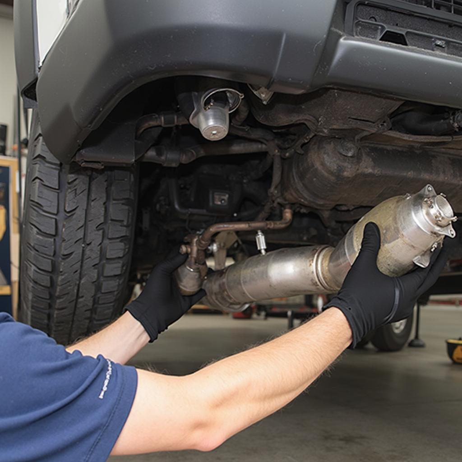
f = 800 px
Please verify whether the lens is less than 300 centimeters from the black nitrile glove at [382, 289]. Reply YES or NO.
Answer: YES
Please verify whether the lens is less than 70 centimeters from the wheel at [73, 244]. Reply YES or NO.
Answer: NO
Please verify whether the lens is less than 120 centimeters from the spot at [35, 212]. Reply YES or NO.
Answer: NO
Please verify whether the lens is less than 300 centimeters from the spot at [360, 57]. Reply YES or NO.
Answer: YES
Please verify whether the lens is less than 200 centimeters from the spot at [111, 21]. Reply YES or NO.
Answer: YES
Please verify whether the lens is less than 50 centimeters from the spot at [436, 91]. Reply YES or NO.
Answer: NO
